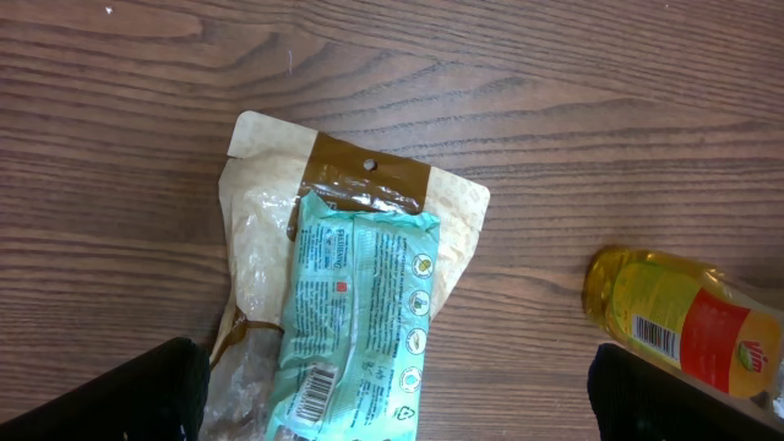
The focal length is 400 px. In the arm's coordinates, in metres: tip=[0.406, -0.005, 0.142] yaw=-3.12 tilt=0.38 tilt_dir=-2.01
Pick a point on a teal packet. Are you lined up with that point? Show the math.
Teal packet: pixel (344, 397)
Going straight down, the gripper lands at: (353, 263)
Error right in the picture ≈ -0.004 m
Error up in the picture ≈ -0.066 m
Picture right, in the arm's axes = (cos(yaw), sin(yaw)) = (cos(-3.12), sin(-3.12)) = (-1.000, -0.022)
Picture up, in the arm's axes = (-sin(yaw), cos(yaw)) = (0.022, -1.000)
Move = error right × picture right + error up × picture up = -0.004 × (-1.000, -0.022) + (-0.066) × (0.022, -1.000) = (0.003, 0.066) m
Goal = tip + move = (0.406, -0.005) + (0.003, 0.066) = (0.409, 0.061) m
Length of the move = √(0.003² + 0.066²) = 0.066 m
Lined up (within 0.02 m)? 0.066 ≥ 0.02, so no
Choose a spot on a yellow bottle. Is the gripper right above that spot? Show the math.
Yellow bottle: pixel (670, 308)
Going straight down, the gripper lands at: (353, 263)
Error right in the picture ≈ 0.174 m
Error up in the picture ≈ -0.027 m
Picture right, in the arm's axes = (cos(yaw), sin(yaw)) = (cos(-3.12), sin(-3.12)) = (-1.000, -0.022)
Picture up, in the arm's axes = (-sin(yaw), cos(yaw)) = (0.022, -1.000)
Move = error right × picture right + error up × picture up = 0.174 × (-1.000, -0.022) + (-0.027) × (0.022, -1.000) = (-0.175, 0.023) m
Goal = tip + move = (0.406, -0.005) + (-0.175, 0.023) = (0.231, 0.018) m
Length of the move = √((-0.175)² + 0.023²) = 0.177 m
Lined up (within 0.02 m)? 0.177 ≥ 0.02, so no
